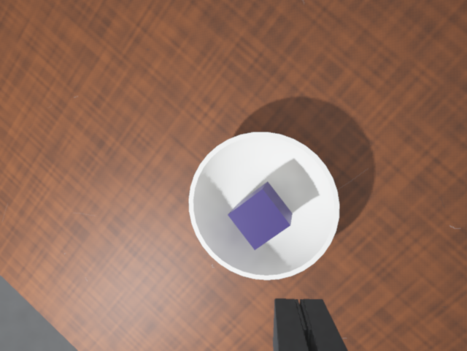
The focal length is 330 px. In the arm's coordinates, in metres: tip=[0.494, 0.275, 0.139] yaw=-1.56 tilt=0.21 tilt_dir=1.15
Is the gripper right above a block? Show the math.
Block: pixel (261, 216)
Going straight down, the gripper lands at: (302, 214)
Gap right in the picture ≈ -0.026 m
Gap up in the picture ≈ 0.005 m
Picture right, in the arm's axes = (cos(yaw), sin(yaw)) = (cos(-1.56), sin(-1.56)) = (0.011, -1.000)
Picture up, in the arm's axes = (-sin(yaw), cos(yaw)) = (1.000, 0.011)
Move = gap right × picture right + gap up × picture up = -0.026 × (0.011, -1.000) + 0.005 × (1.000, 0.011) = (0.005, 0.026) m
Goal = tip + move = (0.494, 0.275) + (0.005, 0.026) = (0.499, 0.301) m
Distance to move = √(0.005² + 0.026²) = 0.026 m
Lined up (within 0.02 m)? 0.026 ≥ 0.02, so no
